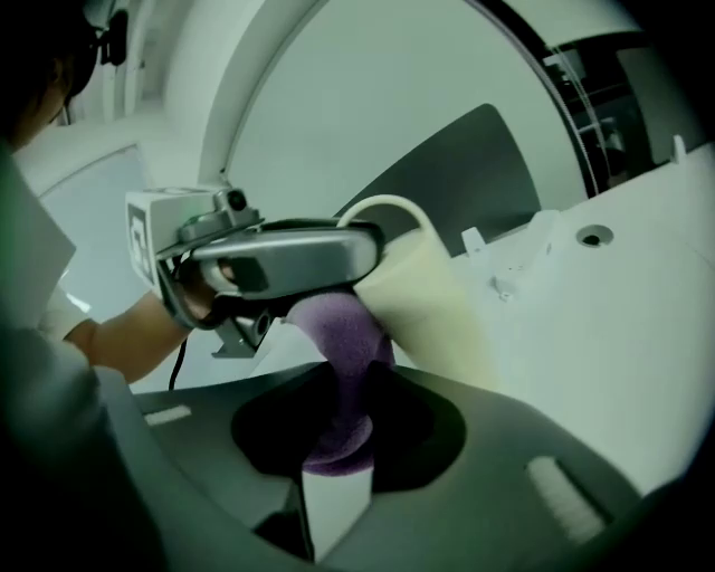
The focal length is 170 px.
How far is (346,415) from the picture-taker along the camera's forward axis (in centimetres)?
9.4

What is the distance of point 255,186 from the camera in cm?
73.2

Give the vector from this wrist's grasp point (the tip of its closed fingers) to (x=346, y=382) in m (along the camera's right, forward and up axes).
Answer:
(0.002, -0.010, -0.010)

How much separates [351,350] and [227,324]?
97 millimetres

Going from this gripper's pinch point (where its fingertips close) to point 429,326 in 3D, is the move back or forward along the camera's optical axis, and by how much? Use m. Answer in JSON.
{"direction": "back", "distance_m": 0.020}

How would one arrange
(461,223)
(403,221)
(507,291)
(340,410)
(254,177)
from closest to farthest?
(340,410) < (507,291) < (461,223) < (403,221) < (254,177)

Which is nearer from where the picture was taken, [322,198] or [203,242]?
[203,242]

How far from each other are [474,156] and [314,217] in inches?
24.25

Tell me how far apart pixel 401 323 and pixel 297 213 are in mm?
773

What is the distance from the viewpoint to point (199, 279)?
0.291ft

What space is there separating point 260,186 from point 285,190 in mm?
180

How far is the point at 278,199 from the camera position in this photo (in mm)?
721

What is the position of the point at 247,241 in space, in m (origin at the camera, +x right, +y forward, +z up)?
(-0.052, 0.073, 0.019)

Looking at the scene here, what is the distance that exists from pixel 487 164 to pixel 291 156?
2.202ft

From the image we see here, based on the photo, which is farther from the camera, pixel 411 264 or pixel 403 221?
pixel 403 221

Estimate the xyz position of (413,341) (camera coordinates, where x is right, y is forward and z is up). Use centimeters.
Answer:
(3.5, 9.3, -3.5)

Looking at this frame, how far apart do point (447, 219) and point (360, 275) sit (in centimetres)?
33.5

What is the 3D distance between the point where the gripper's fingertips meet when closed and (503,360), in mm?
182

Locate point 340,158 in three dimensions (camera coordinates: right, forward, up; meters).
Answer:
(-0.051, 0.504, 0.426)

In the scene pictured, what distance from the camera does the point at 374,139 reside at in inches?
16.84

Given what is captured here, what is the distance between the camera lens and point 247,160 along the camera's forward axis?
65.4 cm

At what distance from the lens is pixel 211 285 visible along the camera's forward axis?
0.091m

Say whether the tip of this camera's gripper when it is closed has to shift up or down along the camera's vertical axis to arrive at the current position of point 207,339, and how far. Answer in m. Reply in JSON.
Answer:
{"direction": "down", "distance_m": 0.219}

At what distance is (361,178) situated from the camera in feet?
1.709

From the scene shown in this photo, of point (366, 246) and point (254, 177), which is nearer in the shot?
point (366, 246)

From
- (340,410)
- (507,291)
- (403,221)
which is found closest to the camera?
(340,410)

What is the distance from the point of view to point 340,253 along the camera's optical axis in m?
0.076
